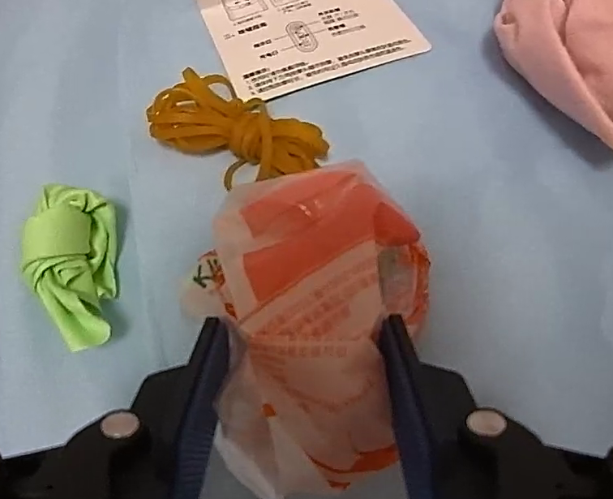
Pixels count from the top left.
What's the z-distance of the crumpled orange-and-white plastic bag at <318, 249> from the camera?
0.110 meters
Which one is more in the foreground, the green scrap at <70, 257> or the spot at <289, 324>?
the spot at <289, 324>
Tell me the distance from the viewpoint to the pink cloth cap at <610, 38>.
0.141 meters
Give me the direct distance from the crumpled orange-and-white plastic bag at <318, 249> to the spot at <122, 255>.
0.093 meters
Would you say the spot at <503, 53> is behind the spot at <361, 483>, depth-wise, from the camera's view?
yes
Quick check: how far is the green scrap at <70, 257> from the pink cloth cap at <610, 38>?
0.200 meters
